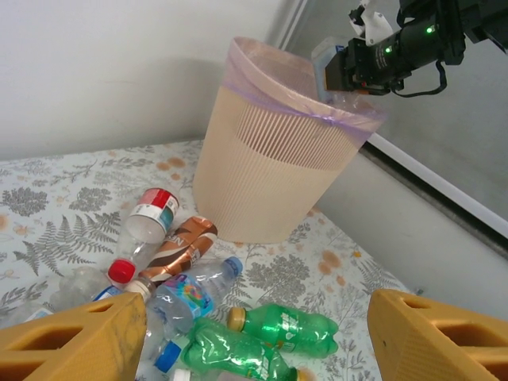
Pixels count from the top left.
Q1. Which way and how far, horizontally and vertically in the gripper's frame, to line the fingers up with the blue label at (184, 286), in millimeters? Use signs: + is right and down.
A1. [-91, 217]

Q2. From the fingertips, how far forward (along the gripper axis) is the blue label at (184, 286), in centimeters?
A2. 24.6

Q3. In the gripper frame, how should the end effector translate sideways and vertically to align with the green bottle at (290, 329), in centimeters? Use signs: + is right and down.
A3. [4.8, 27.4]

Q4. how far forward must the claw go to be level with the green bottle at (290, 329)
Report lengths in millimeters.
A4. 227

